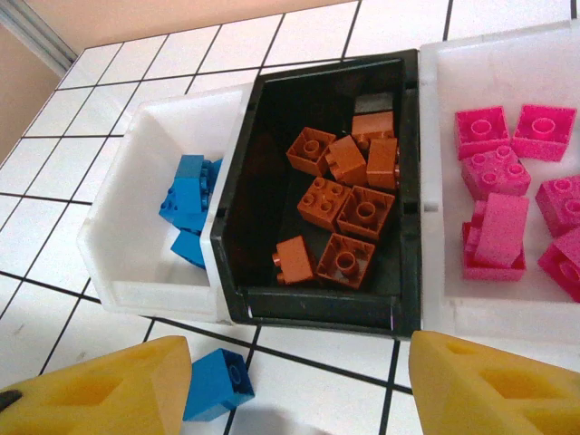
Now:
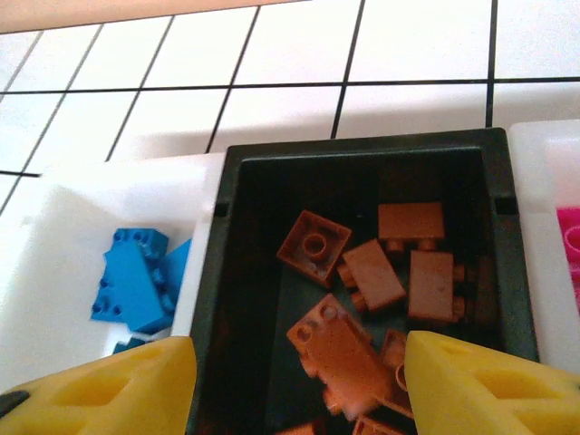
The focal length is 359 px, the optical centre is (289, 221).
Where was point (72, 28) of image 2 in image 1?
[146, 39]
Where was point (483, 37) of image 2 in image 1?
[441, 21]
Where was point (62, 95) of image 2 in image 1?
[139, 83]
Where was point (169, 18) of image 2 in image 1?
[218, 26]
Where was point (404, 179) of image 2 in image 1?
[364, 90]
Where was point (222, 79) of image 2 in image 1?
[255, 63]
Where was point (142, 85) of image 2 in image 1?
[197, 71]
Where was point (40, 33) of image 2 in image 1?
[122, 44]
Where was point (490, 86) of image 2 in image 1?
hidden
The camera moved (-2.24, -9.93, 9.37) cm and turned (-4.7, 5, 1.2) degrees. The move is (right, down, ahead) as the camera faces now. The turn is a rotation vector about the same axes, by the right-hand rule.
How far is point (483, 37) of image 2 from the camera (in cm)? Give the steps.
In image 1: (441, 21)
Lens distortion: small
Without the rotation = (441, 21) rotated by (4.7, -5, -1.2) degrees = (407, -15)
Disparity in x = 407 - 483 = -76 px
Pixels from centre = 407 - 289 = 118 px
Depth = (focal length × move right - pixels from centre × move ahead) / disparity = (359 × (-2.24) - 118 × 9.37) / (-76) = (-804.16 - 1105.66) / (-76) = -1909.82 / (-76) = 25.1 cm
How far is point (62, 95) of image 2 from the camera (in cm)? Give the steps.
In image 1: (139, 83)
Lens distortion: small
Without the rotation = (139, 83) rotated by (4.7, -5, -1.2) degrees = (91, 45)
Disparity in y = 45 - 95 = -50 px
Pixels from centre = 45 - 221 = -176 px
Depth = (focal length × move down - pixels from centre × move ahead) / disparity = (359 × (-9.93) - (-176) × 9.37) / (-50) = (-3564.87 - (-1649.12)) / (-50) = -1915.75 / (-50) = 38.3 cm
